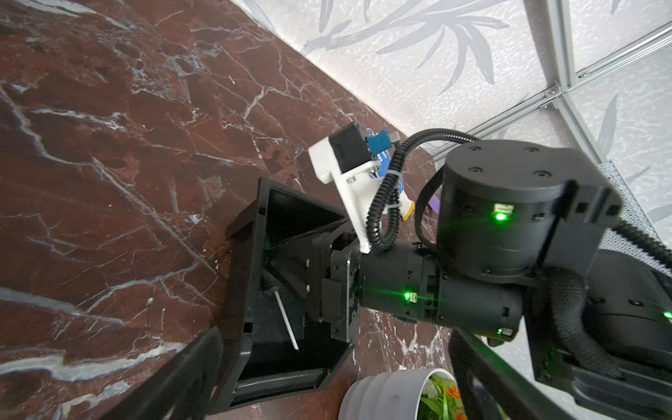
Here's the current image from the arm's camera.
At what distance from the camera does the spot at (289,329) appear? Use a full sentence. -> From the lens, the spot at (289,329) is about 10.7 inches away.
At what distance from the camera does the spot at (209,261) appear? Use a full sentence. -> From the lens, the spot at (209,261) is about 9.5 inches away.
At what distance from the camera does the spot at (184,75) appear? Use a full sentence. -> From the lens, the spot at (184,75) is about 11.2 inches away.
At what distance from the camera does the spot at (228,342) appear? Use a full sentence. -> From the lens, the spot at (228,342) is about 7.3 inches away.
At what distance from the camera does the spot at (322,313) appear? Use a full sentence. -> From the lens, the spot at (322,313) is about 7.2 inches away.
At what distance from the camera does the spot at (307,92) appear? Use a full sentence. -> From the lens, the spot at (307,92) is about 17.6 inches away.
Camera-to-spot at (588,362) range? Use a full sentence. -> Judging by eye, the spot at (588,362) is 4.6 inches from the camera.
